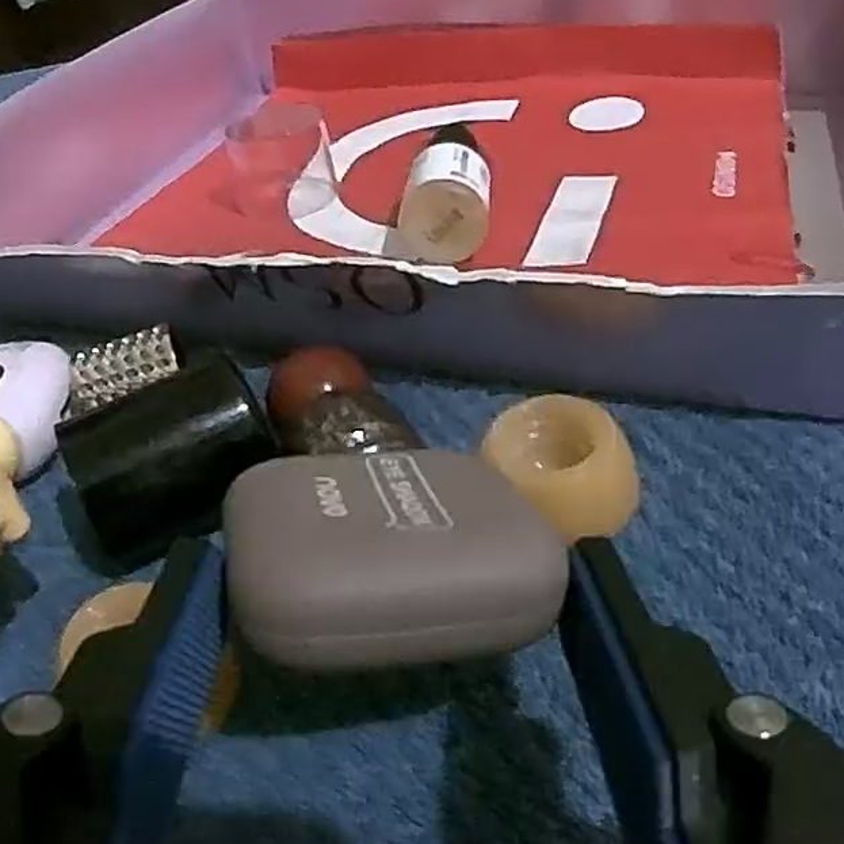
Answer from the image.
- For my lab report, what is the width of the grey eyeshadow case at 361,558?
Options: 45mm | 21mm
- 45mm
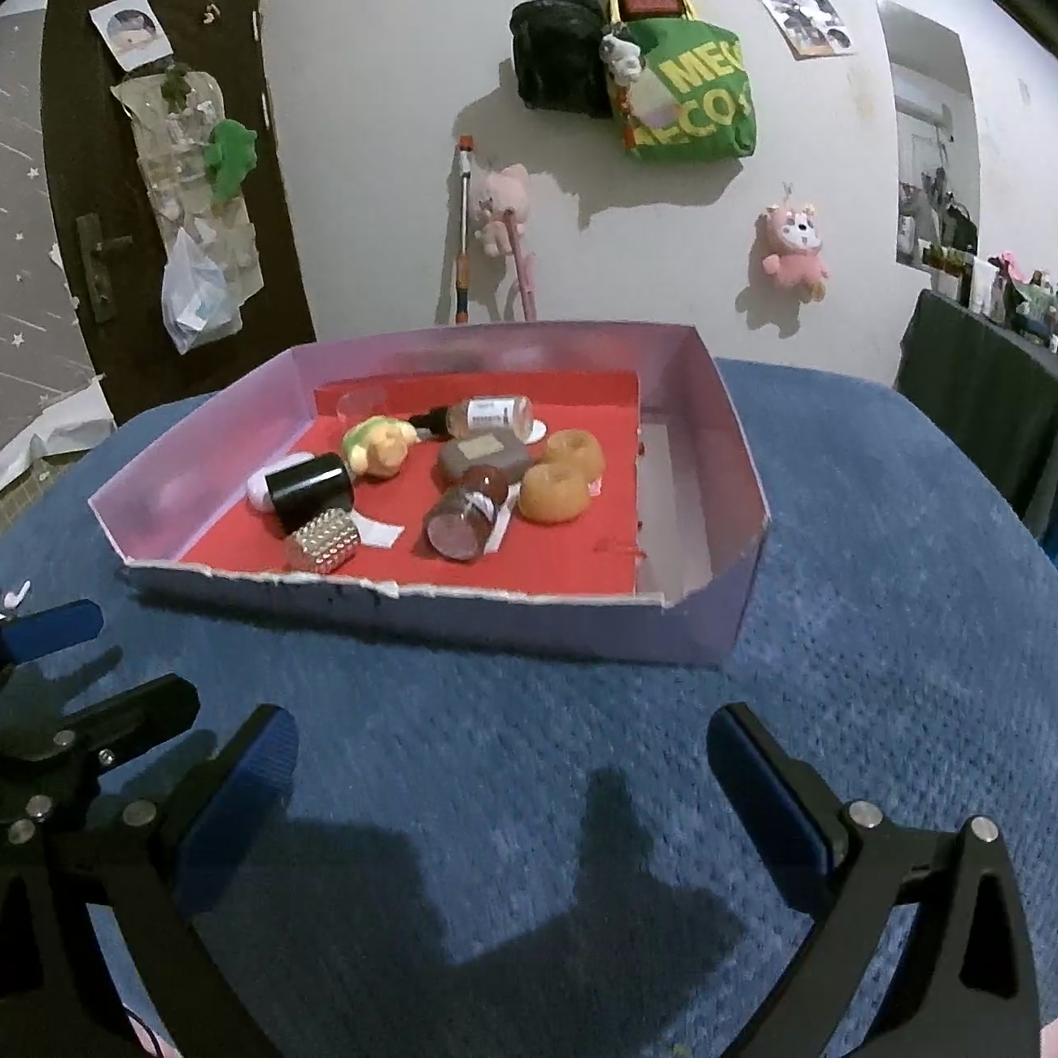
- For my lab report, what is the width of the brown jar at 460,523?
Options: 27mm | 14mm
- 27mm
